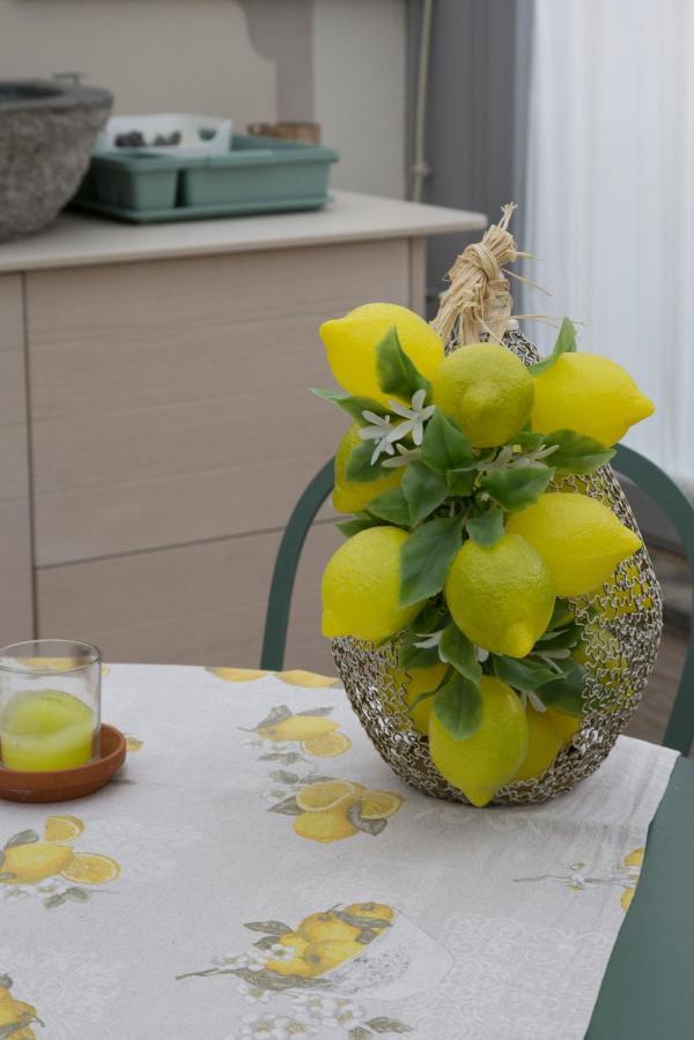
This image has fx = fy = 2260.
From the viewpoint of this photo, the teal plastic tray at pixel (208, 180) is 324.7 cm away.
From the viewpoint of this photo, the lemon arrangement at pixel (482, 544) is 146.3 cm away.
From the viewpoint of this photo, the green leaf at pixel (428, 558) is 148.3 cm away.
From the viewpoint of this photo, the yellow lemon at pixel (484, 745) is 150.7 cm away.
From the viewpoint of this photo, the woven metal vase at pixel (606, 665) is 156.1 cm away.
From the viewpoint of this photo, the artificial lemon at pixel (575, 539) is 148.9 cm away.
